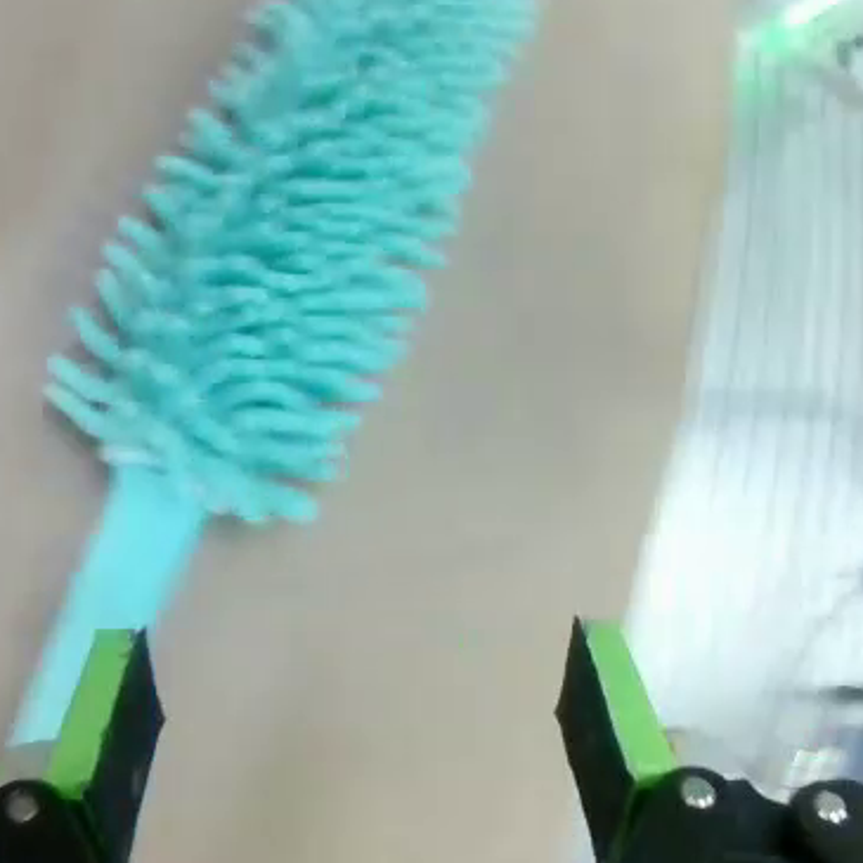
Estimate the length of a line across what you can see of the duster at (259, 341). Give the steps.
Actual span ≈ 12.0 cm
Edge pixels: (102, 255), (369, 401)
Apparent span = √((369 - 102)² + (401 - 255)²) = 304 px
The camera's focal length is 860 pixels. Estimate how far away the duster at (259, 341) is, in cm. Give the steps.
Distance = focal length · actual span / apparent span = 860 · 12.0 / 304 = 33.9 cm
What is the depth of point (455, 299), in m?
0.37
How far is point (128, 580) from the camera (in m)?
0.30
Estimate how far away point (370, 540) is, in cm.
33.8
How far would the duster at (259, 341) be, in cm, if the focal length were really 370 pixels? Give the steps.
Distance = focal length · actual span / apparent span = 370 · 12.0 / 304 = 14.6 cm
